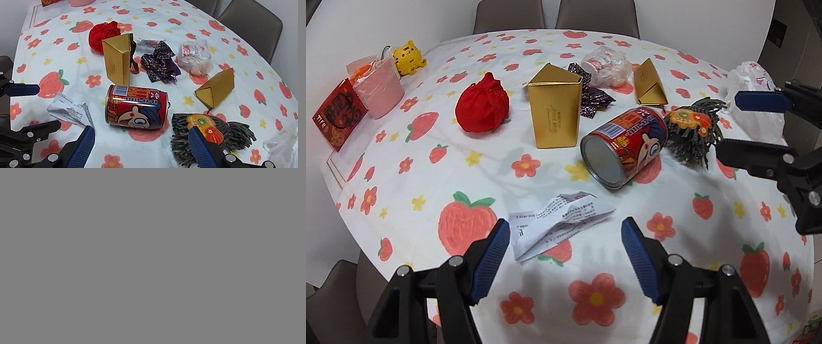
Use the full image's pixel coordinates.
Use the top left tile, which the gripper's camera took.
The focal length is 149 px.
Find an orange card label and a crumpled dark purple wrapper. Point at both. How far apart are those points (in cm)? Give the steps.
Orange card label: at (212, 135), depth: about 19.7 cm
Crumpled dark purple wrapper: at (161, 66), depth: about 30.3 cm
Difference across the image: about 13.3 cm
Depth difference = 30.3 - 19.7 = 10.6 cm
Straight-line distance = sqrt(difference across the image^2 + depth difference^2) = sqrt(13.3^2 + 10.6^2) = 17.0 cm
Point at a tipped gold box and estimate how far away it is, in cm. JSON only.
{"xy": [216, 89], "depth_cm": 25.6}
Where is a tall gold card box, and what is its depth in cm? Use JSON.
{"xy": [118, 60], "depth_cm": 23.5}
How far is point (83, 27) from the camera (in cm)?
43.1
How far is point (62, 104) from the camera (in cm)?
23.0
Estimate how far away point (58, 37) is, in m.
0.394
